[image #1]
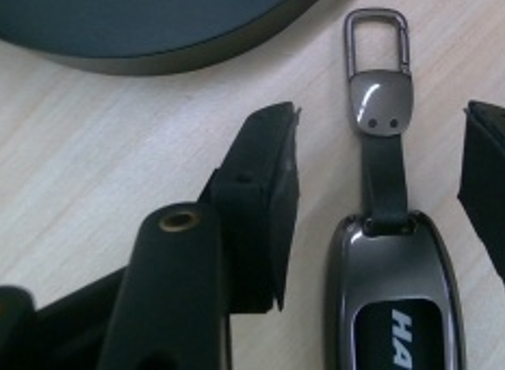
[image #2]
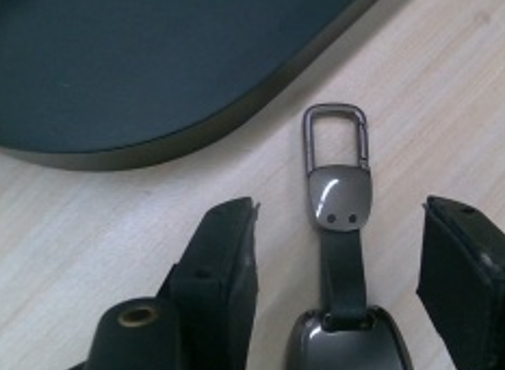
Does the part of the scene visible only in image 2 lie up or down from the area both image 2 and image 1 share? up
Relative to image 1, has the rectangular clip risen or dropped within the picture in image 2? dropped
